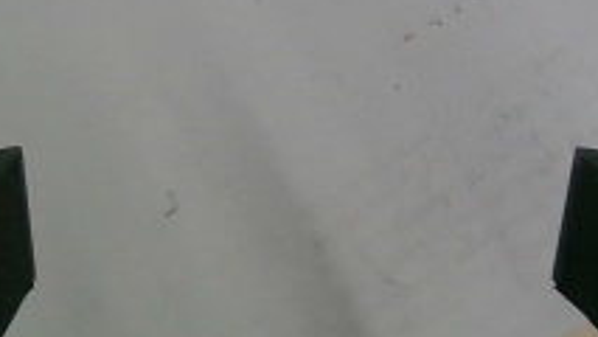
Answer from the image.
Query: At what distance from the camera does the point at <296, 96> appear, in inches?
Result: The point at <296, 96> sits about 8.8 inches away.
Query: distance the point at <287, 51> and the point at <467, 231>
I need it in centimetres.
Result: About 9.0 centimetres apart.
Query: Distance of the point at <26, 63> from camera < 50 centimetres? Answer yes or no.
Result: Yes.
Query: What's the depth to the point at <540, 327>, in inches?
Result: Depth: 8.6 inches.
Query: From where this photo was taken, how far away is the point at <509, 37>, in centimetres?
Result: About 22.8 centimetres from the camera.
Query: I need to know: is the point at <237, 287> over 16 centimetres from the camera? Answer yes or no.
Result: Yes.
